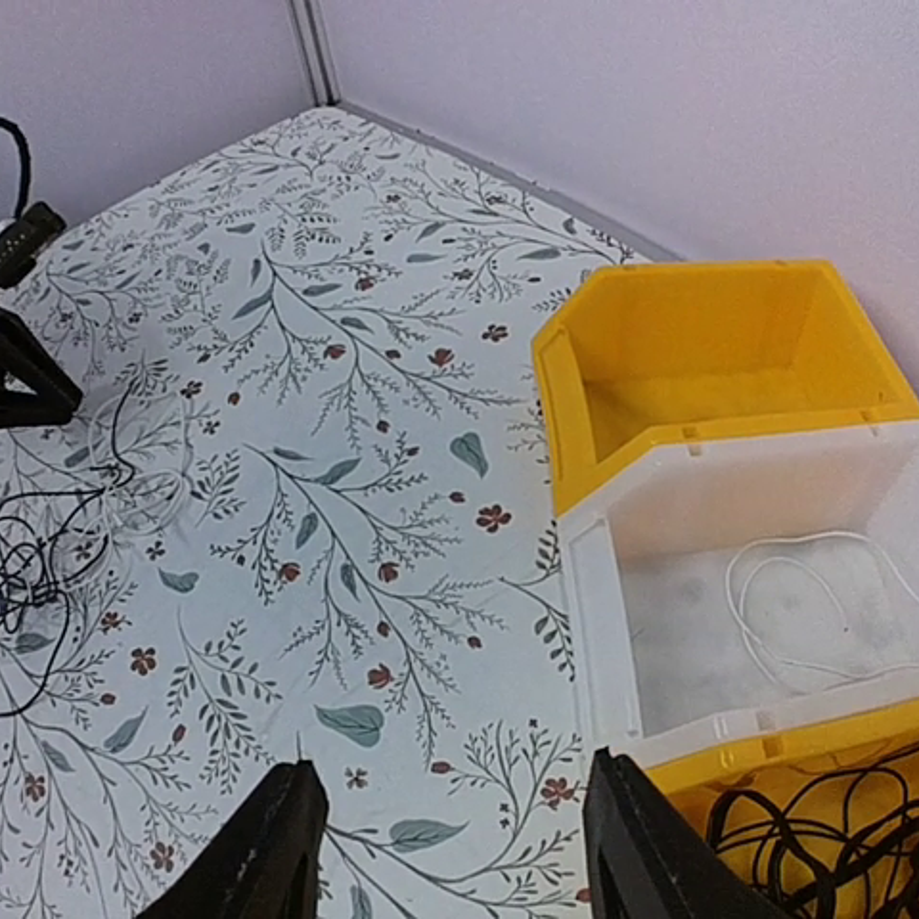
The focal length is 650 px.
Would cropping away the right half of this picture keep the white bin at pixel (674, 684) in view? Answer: no
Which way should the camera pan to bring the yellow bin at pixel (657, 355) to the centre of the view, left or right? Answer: right
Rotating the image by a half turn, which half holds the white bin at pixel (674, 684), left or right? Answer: left
